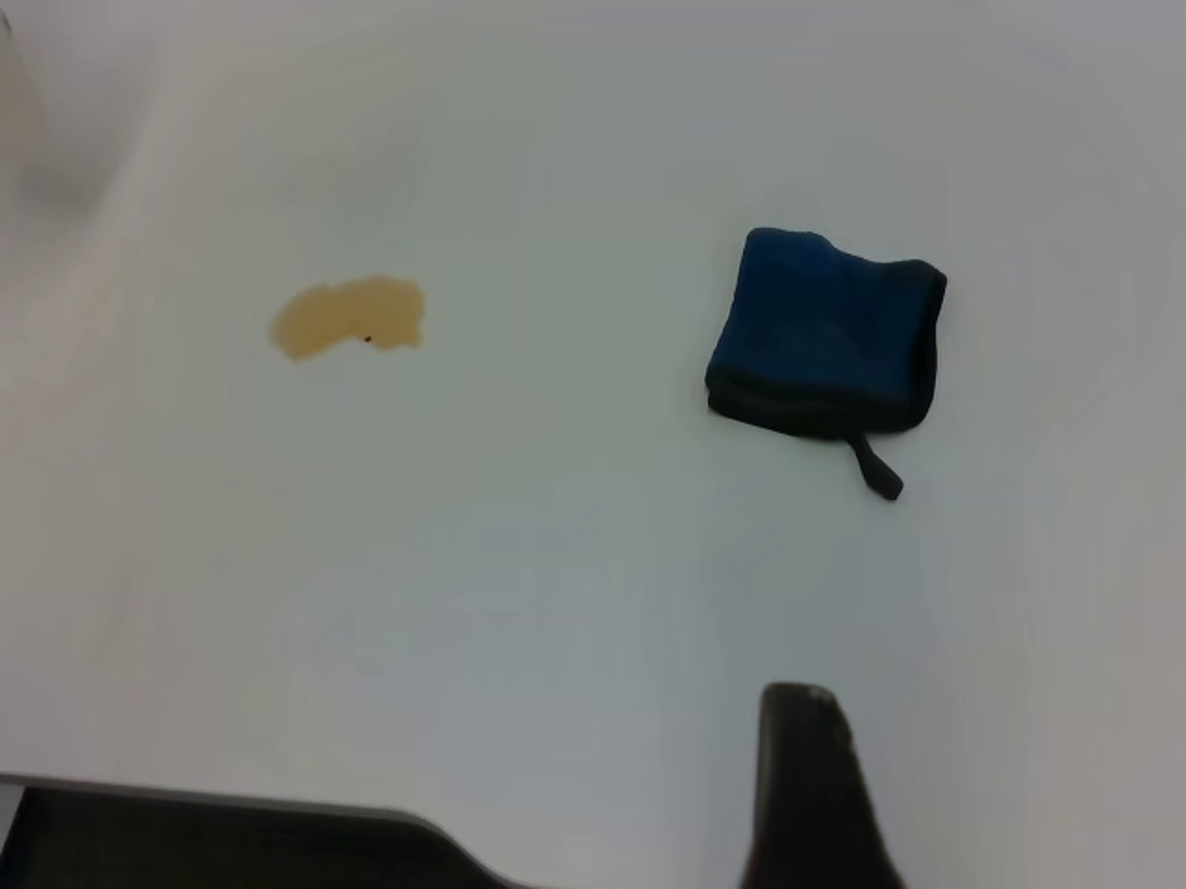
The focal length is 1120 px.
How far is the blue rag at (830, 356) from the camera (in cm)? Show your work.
True size ≈ 10.2 cm
Opposite edges: (727, 325), (932, 388)
Apparent size = √((932 − 727)² + (388 − 325)²) = 214 px
Depth = focal length × true size ÷ apparent size = 1120 × 10.2 ÷ 214 = 53.4 cm
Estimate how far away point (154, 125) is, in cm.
69.0
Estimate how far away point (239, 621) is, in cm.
50.7
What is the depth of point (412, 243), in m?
0.625
